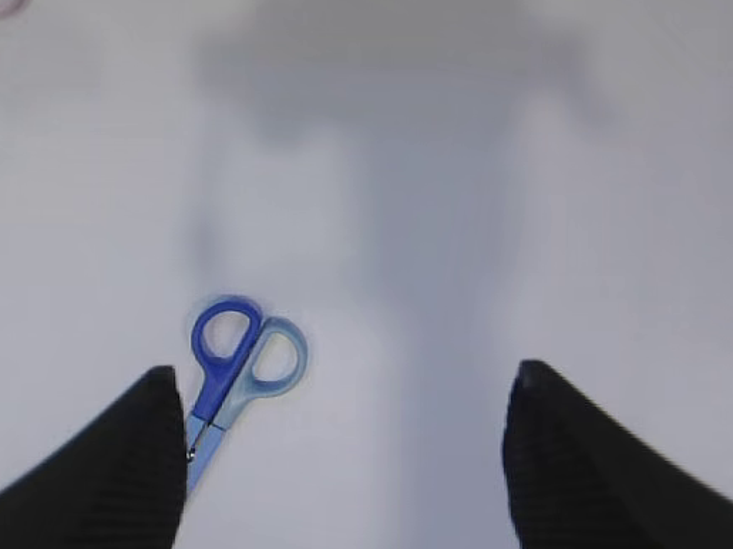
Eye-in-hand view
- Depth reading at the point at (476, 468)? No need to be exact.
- ~33 centimetres
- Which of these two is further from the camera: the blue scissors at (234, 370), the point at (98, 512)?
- the blue scissors at (234, 370)
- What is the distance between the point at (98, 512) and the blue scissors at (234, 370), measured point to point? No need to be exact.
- ~24 centimetres
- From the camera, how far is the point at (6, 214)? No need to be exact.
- ~31 centimetres
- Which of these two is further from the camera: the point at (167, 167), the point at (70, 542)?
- the point at (167, 167)
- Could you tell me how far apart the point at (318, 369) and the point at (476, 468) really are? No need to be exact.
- ~9 centimetres
